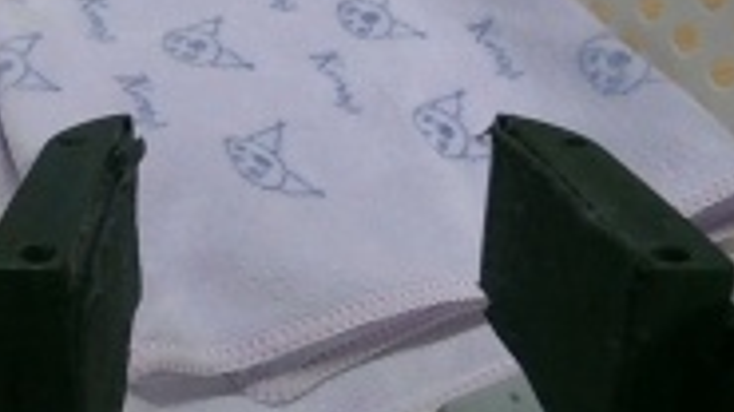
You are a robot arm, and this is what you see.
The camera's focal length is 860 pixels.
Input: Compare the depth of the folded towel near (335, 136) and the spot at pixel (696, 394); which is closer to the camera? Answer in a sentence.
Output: Of the folded towel near (335, 136) and the spot at pixel (696, 394), the camera is closer to the spot at pixel (696, 394).
